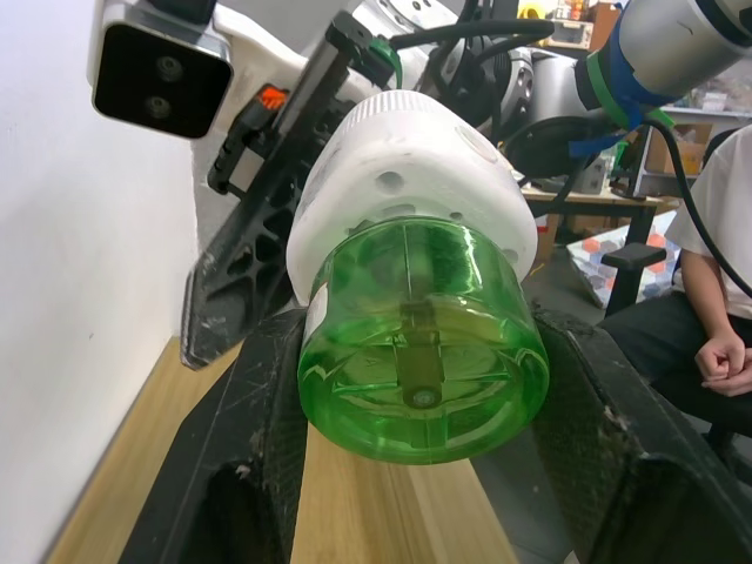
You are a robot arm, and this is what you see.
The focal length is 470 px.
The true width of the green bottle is 4 cm.
